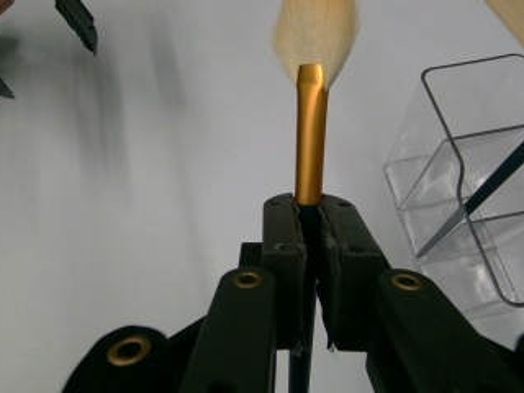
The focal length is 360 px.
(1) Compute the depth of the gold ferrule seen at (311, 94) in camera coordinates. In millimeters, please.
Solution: The gold ferrule seen at (311, 94) sits about 89 mm away.
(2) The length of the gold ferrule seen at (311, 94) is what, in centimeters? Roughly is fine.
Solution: Roughly 4 cm at its longest.
